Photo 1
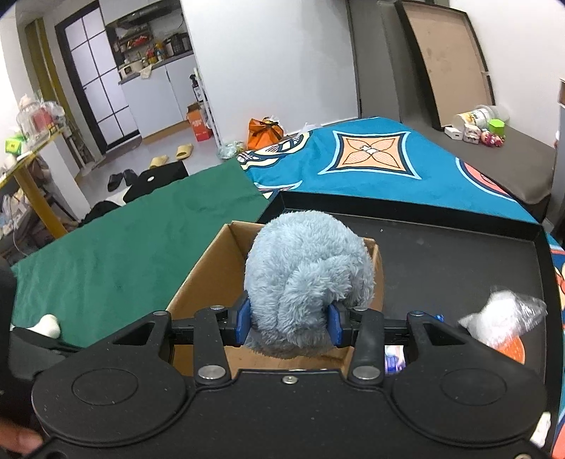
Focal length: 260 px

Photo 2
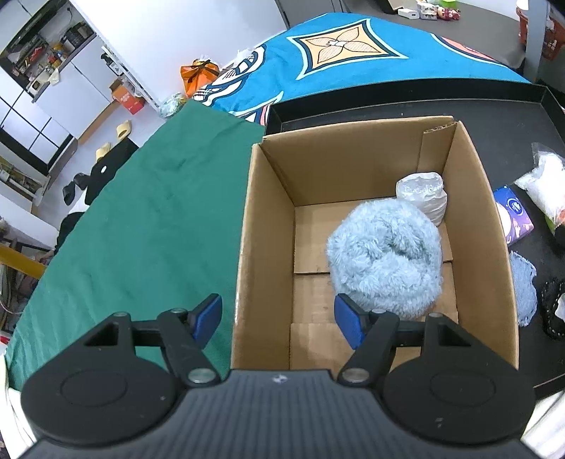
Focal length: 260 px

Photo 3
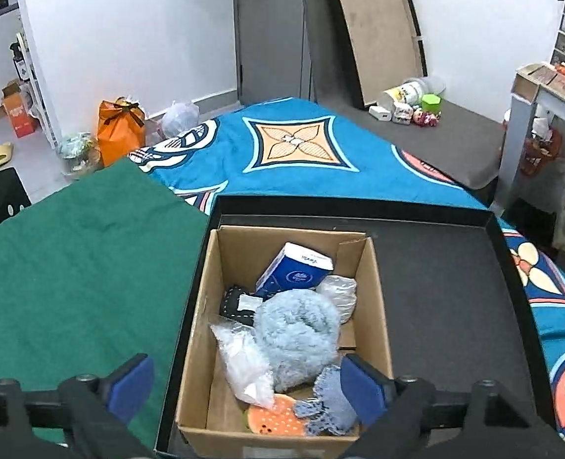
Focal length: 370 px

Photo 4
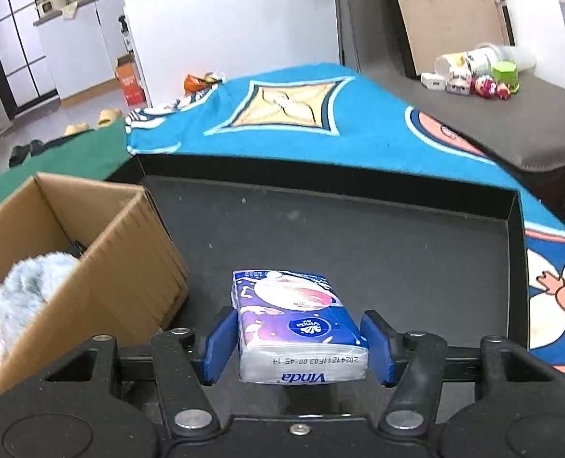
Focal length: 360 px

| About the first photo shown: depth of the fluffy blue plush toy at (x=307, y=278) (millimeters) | 107 |
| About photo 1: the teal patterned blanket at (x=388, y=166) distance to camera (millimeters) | 462 |
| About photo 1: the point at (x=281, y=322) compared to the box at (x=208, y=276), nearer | point at (x=281, y=322) |
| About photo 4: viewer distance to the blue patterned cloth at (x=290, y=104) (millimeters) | 510 |
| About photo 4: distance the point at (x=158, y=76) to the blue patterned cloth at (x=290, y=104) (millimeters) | 1164 |
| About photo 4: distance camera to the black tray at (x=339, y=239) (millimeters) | 286 |
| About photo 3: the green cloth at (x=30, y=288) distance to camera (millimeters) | 416 |
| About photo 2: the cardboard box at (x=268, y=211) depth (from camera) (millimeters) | 189 |
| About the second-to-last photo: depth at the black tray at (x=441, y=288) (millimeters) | 430 |
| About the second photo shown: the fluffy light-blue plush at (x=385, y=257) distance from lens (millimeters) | 151 |
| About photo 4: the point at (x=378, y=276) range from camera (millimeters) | 252 |
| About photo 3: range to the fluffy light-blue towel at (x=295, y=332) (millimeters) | 303 |
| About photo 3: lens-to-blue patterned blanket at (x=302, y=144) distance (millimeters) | 662 |
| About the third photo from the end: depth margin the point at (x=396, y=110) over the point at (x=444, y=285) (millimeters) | 91 |
